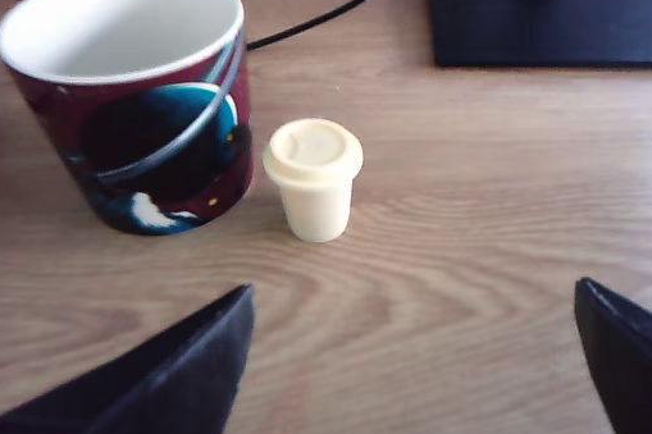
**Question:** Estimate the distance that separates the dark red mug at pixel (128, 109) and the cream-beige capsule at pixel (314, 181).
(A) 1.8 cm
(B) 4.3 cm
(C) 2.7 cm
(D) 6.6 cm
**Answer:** D

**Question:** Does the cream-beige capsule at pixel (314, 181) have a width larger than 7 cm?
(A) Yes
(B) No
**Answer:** B

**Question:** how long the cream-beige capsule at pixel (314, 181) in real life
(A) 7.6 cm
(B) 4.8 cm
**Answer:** B

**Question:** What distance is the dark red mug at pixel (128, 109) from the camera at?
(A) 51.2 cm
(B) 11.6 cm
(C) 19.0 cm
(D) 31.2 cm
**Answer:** C

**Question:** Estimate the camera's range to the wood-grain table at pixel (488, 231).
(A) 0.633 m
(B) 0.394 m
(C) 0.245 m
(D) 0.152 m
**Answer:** C

